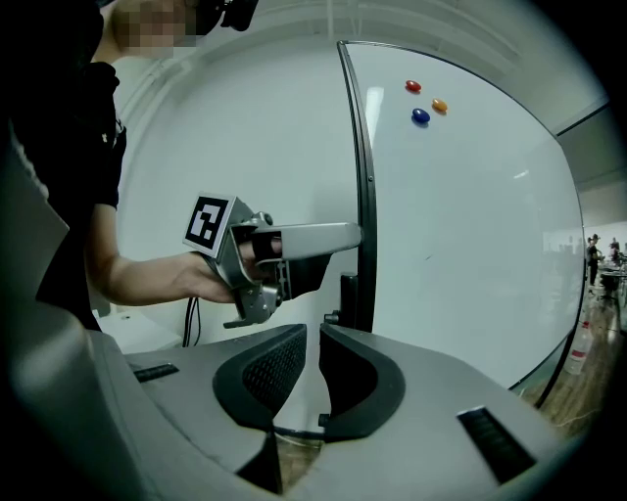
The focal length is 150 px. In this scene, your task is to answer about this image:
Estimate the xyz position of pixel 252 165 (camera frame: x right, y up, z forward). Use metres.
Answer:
(-0.280, 0.376, 0.586)

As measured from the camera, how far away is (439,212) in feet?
1.754

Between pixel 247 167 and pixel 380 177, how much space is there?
0.587m

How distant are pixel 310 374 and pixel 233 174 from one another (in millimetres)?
951

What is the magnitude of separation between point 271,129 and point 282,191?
14.01 inches

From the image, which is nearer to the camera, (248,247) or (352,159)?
(248,247)

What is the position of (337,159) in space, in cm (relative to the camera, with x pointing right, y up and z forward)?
(9.7, 38.4, 56.7)

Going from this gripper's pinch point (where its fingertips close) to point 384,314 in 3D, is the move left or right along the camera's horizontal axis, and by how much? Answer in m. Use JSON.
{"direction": "right", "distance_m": 0.283}

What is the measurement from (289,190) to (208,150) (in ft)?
1.839

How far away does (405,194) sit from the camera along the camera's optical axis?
1.815 feet

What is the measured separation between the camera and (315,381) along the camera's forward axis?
526 millimetres

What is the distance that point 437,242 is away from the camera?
0.531 meters

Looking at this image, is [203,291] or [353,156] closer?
[203,291]

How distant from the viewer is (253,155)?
23.16 inches

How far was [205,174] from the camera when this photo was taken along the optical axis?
1.967 ft

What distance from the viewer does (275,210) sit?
57.0 cm

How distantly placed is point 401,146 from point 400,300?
0.703 meters

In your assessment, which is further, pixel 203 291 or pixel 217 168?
pixel 217 168

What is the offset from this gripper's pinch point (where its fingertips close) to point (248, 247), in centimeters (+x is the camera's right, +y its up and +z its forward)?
(-6.1, 5.5, 3.7)

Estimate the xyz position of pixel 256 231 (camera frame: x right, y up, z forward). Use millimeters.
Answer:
(-58, 18, 140)

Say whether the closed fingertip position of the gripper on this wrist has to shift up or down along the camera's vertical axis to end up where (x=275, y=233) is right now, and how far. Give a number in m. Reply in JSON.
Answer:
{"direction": "up", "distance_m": 0.069}

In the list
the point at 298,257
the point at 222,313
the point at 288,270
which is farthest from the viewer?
the point at 222,313

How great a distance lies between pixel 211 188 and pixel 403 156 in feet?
3.005

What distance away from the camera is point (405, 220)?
549mm

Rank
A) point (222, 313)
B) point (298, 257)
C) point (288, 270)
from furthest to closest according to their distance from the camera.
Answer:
point (222, 313)
point (288, 270)
point (298, 257)

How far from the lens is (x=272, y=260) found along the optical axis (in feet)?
0.482

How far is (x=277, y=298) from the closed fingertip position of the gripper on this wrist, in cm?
5.8
